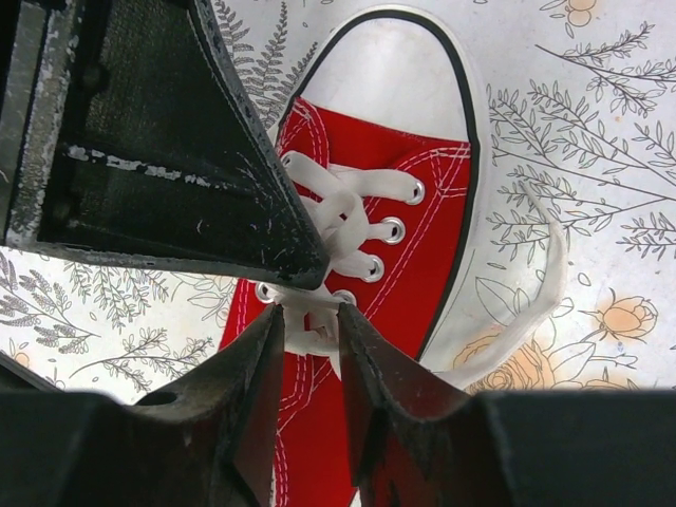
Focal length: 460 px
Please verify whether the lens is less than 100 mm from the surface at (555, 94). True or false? false
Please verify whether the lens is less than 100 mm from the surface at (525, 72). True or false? false
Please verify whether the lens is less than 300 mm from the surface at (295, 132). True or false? true
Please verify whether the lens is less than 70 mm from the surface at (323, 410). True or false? false
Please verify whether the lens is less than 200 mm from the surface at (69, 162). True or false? true
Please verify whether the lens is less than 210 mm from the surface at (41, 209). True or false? true
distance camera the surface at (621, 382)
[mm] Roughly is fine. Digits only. 188
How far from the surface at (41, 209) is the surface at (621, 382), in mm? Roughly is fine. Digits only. 209
